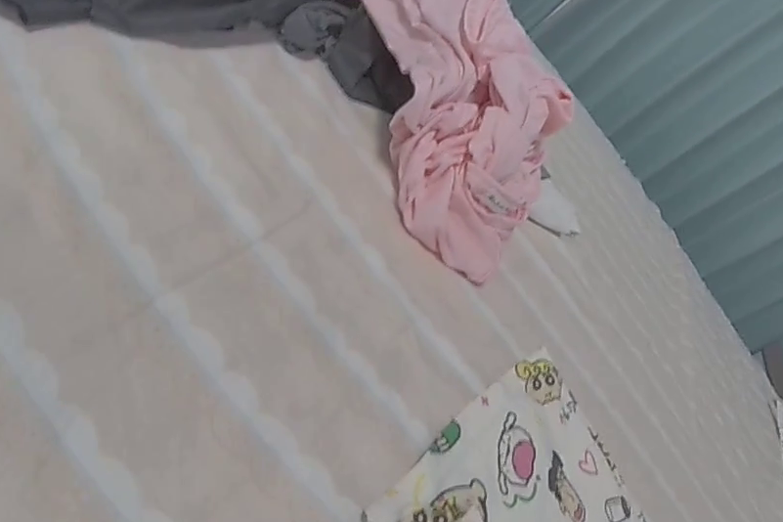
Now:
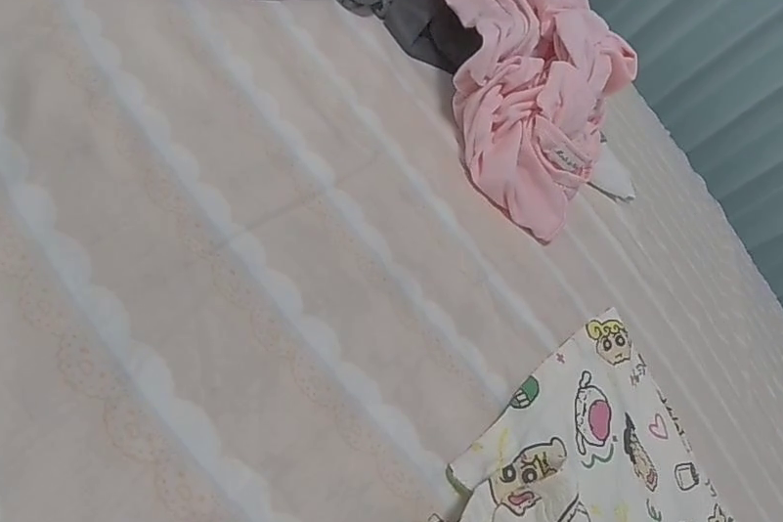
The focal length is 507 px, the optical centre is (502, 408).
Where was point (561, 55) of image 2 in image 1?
[495, 100]
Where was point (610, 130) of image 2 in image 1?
[556, 166]
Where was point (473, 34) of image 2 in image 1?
[408, 81]
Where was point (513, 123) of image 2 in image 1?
[445, 169]
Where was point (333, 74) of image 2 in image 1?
[269, 123]
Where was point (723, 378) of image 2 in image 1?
[665, 408]
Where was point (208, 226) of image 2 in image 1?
[136, 286]
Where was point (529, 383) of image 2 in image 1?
[450, 427]
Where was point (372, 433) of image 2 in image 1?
[288, 482]
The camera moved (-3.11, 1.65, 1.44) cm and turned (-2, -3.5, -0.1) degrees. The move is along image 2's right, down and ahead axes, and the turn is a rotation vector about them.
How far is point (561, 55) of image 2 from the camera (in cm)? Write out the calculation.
Match in image 1: (495, 100)
Lens distortion: too large to triangulate
Depth ≈ 36.9 cm
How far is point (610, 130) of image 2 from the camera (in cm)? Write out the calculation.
Match in image 1: (556, 166)
Lens distortion: too large to triangulate
Depth ≈ 73.9 cm
